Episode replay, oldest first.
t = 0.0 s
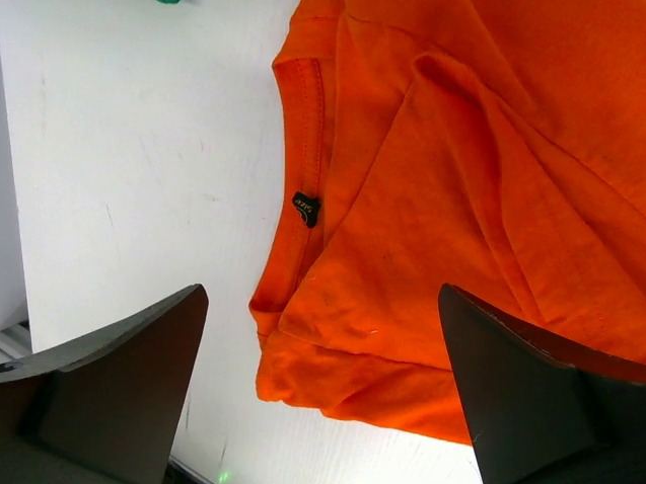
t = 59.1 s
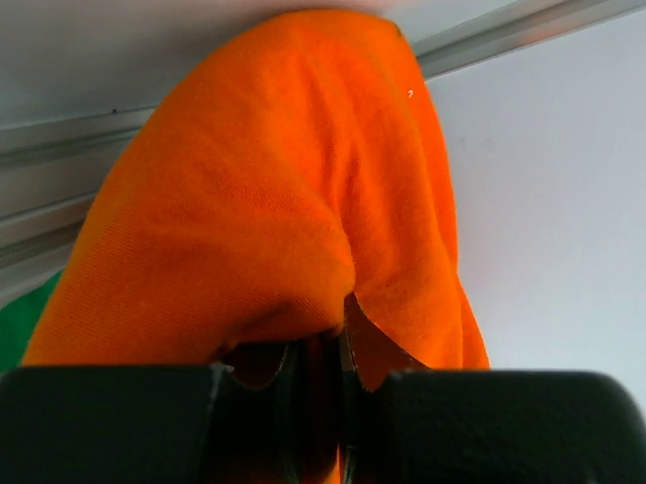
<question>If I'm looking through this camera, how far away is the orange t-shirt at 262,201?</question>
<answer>roughly 109 mm</answer>
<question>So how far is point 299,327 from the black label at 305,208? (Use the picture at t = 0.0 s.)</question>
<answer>roughly 68 mm</answer>
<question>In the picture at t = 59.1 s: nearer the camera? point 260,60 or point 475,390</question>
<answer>point 475,390</answer>
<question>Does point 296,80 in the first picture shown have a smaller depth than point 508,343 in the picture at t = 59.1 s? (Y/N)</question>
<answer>Y</answer>
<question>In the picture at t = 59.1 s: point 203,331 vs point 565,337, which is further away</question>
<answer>point 565,337</answer>
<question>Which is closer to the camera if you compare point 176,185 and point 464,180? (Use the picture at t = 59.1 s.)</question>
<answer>point 176,185</answer>
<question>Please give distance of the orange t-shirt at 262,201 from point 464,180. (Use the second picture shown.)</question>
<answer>roughly 289 mm</answer>
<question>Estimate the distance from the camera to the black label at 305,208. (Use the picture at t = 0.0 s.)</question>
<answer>roughly 218 mm</answer>
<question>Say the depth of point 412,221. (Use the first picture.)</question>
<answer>roughly 196 mm</answer>
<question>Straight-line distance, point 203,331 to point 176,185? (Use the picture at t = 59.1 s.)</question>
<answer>roughly 37 mm</answer>
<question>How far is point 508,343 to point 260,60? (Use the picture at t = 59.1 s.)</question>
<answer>roughly 367 mm</answer>
